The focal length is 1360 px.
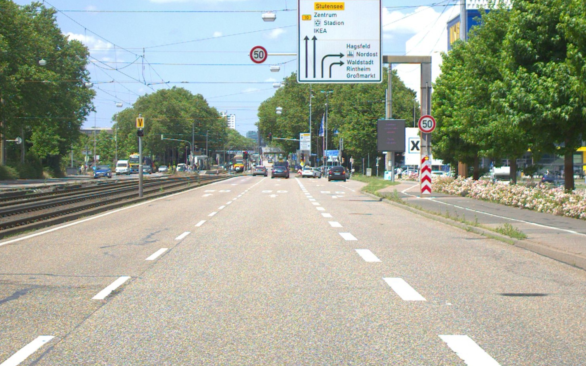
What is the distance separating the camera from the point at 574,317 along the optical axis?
12619 millimetres

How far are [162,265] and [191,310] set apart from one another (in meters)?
5.42

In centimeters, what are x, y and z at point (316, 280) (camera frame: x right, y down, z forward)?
(28, 115, 1612)

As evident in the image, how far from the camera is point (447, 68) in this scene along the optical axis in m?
55.5

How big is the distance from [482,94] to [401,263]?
116ft

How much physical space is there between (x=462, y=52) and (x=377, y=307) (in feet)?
175

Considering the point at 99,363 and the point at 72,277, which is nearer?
the point at 99,363

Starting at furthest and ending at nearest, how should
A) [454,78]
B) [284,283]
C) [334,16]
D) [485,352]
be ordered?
[454,78] → [334,16] → [284,283] → [485,352]

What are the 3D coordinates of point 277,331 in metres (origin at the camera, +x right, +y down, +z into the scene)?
(-0.13, 1.23, 11.28)

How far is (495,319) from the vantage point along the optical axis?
12.4 metres

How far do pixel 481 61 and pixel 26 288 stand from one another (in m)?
51.8

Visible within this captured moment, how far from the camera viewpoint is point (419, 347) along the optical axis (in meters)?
10.4

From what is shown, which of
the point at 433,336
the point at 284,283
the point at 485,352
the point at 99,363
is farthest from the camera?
the point at 284,283

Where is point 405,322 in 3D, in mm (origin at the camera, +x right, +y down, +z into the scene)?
(1003, 1234, 12097)

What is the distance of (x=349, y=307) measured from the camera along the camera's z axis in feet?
43.4

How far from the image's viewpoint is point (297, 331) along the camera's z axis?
11.3m

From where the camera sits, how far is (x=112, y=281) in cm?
1538

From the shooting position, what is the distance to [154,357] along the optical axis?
9763mm

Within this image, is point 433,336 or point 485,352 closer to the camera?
point 485,352

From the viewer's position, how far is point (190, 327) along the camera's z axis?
37.9ft

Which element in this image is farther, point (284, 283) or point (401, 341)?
point (284, 283)

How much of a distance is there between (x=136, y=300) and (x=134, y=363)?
428cm

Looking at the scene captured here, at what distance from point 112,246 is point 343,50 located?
3505cm
